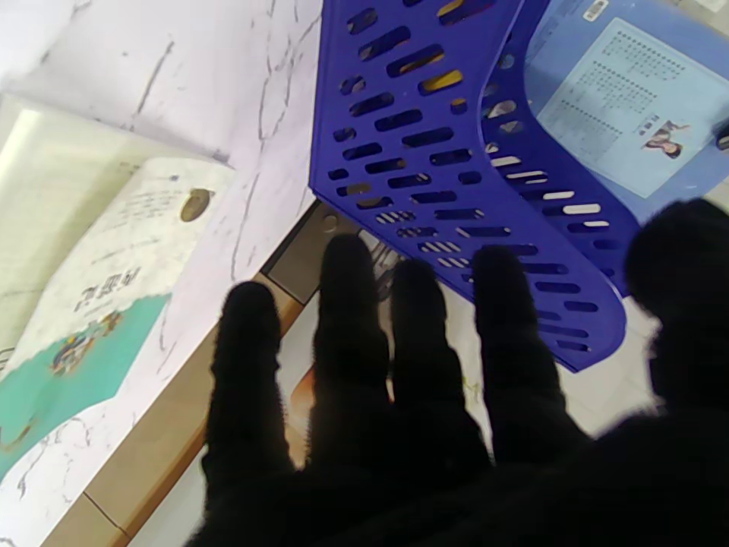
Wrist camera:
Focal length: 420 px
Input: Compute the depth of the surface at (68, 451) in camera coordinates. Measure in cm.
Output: 37.5
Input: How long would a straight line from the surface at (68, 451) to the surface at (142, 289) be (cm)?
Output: 18.5
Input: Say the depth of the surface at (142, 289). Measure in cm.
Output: 32.0
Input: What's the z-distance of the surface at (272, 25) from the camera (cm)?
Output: 26.9
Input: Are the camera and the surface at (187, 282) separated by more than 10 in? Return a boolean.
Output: True
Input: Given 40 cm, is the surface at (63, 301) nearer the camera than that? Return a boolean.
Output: True
